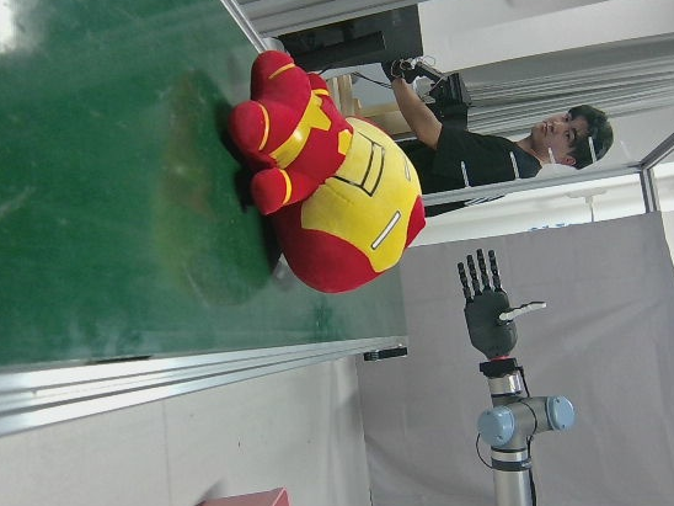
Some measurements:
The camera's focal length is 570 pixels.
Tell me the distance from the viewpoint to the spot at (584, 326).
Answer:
~1.67 meters
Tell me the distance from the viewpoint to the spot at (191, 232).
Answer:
~0.31 meters
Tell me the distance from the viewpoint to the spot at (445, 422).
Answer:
~1.72 meters
